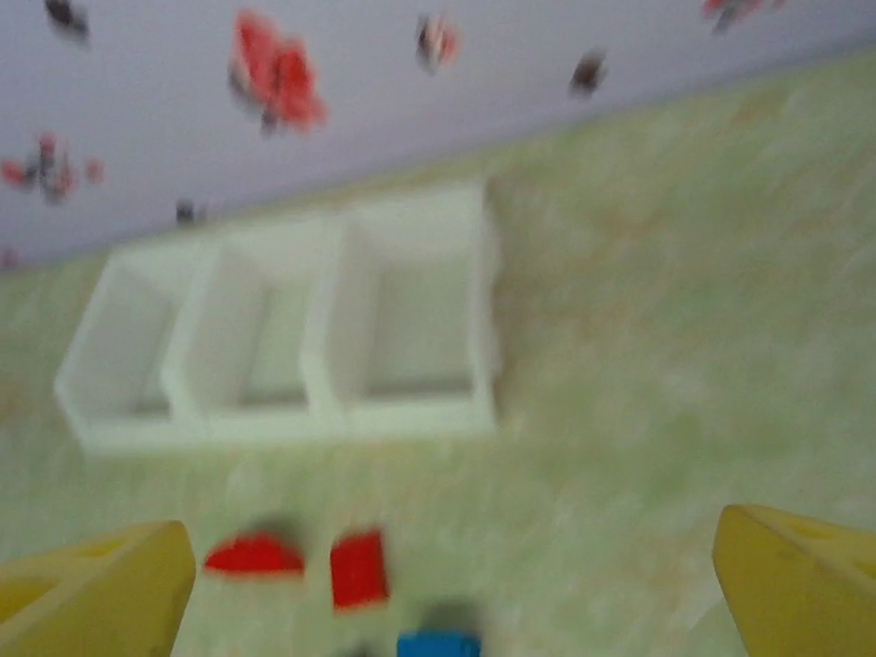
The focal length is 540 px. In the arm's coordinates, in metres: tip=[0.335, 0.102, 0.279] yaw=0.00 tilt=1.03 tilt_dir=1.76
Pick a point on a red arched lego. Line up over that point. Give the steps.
Red arched lego: pixel (256, 555)
Going straight down, the gripper lands at: (594, 625)
Offset right in the picture ≈ -0.213 m
Offset up in the picture ≈ 0.047 m
Picture right, in the arm's axes = (cos(yaw), sin(yaw)) = (cos(0.00), sin(0.00)) = (1.000, 0.000)
Picture up, in the arm's axes = (-sin(yaw), cos(yaw)) = (0.000, 1.000)
Move = offset right × picture right + offset up × picture up = -0.213 × (1.000, 0.000) + 0.047 × (0.000, 1.000) = (-0.213, 0.047) m
Goal = tip + move = (0.335, 0.102) + (-0.213, 0.047) = (0.122, 0.149) m
Distance to move = √((-0.213)² + 0.047²) = 0.218 m
Lined up already (within 0.02 m)? 0.218 ≥ 0.02, so no
